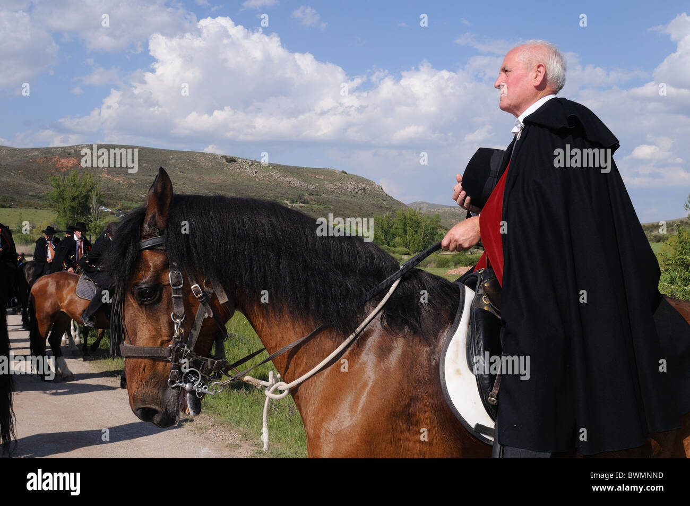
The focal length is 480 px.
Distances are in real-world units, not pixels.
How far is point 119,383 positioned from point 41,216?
205 feet

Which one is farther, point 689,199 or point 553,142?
point 689,199

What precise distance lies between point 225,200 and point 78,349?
1181 cm

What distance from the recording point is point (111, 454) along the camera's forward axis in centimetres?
607

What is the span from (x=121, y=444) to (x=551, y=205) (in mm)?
6424

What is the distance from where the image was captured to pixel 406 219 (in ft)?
172

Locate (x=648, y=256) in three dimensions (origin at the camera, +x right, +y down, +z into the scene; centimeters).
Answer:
(150, 2, 237)

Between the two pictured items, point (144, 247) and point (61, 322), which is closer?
point (144, 247)

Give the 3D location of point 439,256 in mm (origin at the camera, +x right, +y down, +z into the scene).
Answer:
(8426, 285, 42844)

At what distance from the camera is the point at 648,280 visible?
236 centimetres

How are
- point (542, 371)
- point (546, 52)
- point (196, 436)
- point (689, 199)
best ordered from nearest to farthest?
point (542, 371), point (546, 52), point (196, 436), point (689, 199)

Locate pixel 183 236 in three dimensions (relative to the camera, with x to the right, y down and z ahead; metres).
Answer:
(-0.89, -0.09, 2.62)

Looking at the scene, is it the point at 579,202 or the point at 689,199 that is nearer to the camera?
the point at 579,202

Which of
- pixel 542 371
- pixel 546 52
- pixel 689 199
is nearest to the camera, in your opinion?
pixel 542 371

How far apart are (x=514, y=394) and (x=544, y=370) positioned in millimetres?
175

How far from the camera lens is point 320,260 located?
2.76m

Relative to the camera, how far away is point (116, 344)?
2869mm

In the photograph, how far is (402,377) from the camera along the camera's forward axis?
2512 millimetres

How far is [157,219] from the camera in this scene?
264 cm

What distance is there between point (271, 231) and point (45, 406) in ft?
25.0

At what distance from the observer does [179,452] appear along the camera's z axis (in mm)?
6137

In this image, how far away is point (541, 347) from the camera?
2.14 m

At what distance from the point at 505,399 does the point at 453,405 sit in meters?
0.30
